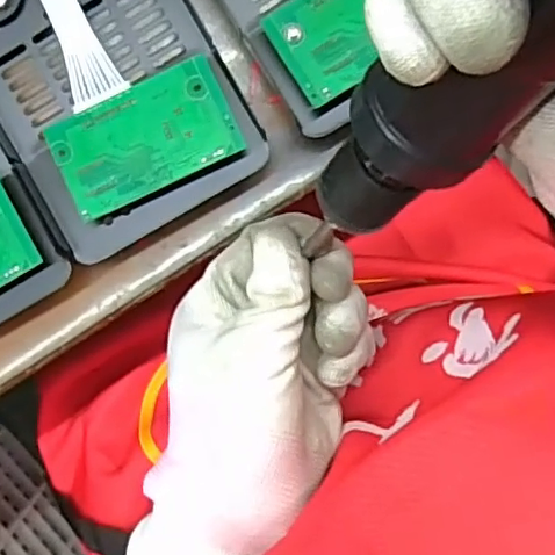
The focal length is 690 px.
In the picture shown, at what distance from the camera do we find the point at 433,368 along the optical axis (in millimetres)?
297

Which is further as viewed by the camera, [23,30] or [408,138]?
[23,30]

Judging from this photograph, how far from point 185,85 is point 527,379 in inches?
6.70

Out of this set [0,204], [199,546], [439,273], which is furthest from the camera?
[439,273]

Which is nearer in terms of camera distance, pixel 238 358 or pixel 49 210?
pixel 238 358

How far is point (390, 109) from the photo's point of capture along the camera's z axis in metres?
0.171

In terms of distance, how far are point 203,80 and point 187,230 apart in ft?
0.220

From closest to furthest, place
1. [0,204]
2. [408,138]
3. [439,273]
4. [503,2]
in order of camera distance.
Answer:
[503,2] < [408,138] < [0,204] < [439,273]

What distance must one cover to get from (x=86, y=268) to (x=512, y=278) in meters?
0.260

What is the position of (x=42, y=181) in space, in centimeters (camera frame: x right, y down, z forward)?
(-10.2, -4.2, 29.2)

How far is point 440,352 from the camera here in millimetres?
297

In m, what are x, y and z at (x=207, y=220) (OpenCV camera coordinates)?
(-0.032, -0.026, 0.307)

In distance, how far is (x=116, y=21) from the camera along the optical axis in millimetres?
289

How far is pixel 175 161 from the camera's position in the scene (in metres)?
0.278

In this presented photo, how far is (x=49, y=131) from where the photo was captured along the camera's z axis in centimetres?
27.9

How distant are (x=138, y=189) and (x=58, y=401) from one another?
0.238 m

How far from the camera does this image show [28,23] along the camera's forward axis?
0.930 ft

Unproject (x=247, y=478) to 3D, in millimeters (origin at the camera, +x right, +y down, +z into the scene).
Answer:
(-11, 72, 249)

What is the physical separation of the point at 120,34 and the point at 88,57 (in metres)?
0.019

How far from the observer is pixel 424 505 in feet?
0.652

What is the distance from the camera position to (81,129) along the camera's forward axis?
0.917ft

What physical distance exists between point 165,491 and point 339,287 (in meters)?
0.100

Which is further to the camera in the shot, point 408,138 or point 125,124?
point 125,124
